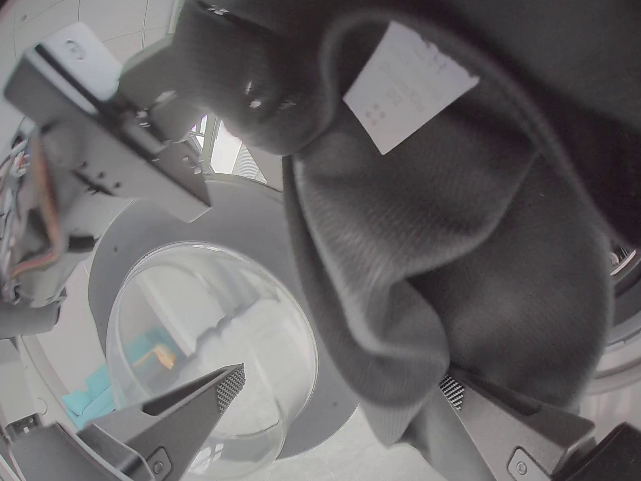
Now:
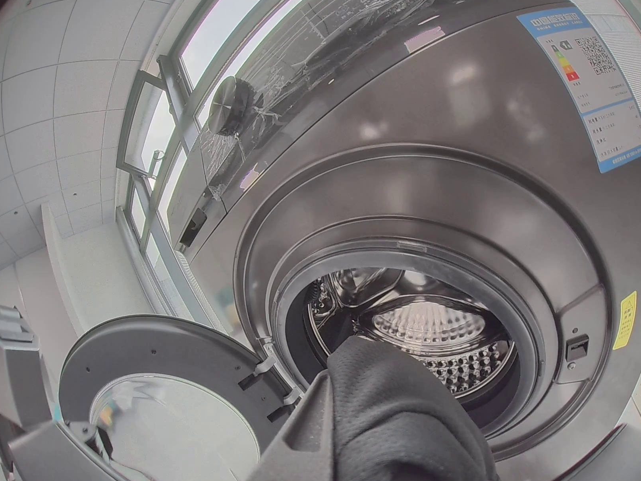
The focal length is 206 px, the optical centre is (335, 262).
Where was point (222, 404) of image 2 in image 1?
[272, 285]
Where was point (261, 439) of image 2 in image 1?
[323, 346]
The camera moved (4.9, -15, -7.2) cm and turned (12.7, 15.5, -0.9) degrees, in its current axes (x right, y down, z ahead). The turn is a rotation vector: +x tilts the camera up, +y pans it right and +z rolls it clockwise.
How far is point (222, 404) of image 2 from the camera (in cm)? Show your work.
Match in image 1: (272, 285)
Lens distortion: too large to triangulate
Estimated depth ≈ 25.6 cm
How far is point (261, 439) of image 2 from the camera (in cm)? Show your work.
Match in image 1: (323, 346)
Lens distortion: too large to triangulate
Estimated depth ≈ 26.9 cm
